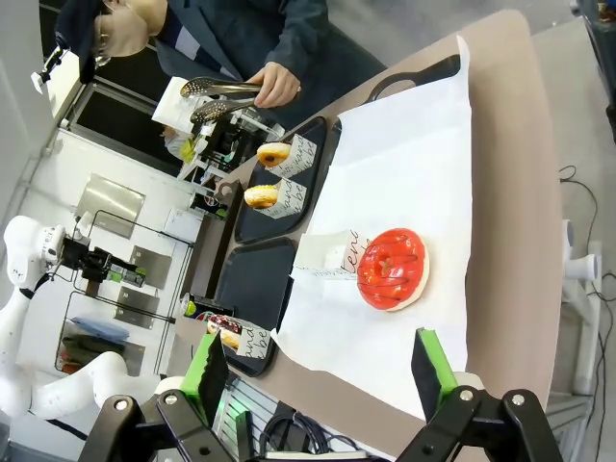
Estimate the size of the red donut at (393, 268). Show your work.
Real size: about 9.0 cm
Edges: (392, 229), (392, 310)
Apparent size = 310 - 229 = 81 px
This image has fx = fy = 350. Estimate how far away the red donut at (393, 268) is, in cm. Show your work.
Distance from the camera = focal length * real size / apparent size = 350 * 9.0 / 81 = 38.9 cm
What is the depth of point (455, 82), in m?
0.404
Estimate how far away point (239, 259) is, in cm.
83.0
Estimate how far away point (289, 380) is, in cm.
50.3
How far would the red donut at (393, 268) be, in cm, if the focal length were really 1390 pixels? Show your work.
Distance from the camera = focal length * real size / apparent size = 1390 * 9.0 / 81 = 154.4 cm
